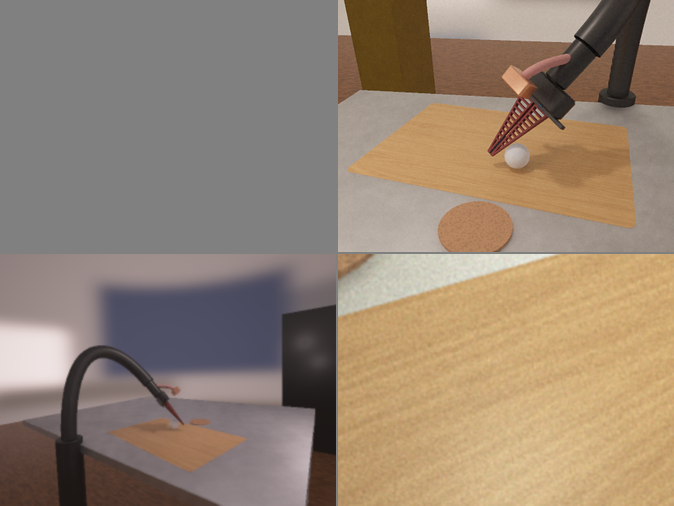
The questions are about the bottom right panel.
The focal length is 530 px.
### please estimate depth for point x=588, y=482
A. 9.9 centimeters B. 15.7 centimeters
B

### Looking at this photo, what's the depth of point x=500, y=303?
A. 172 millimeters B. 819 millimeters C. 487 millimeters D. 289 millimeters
A

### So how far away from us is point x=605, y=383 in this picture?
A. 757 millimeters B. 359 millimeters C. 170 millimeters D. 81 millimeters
C

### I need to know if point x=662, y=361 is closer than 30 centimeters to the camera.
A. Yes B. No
A

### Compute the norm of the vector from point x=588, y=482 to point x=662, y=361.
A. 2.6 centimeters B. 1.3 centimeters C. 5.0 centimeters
C

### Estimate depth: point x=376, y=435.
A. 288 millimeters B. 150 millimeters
B

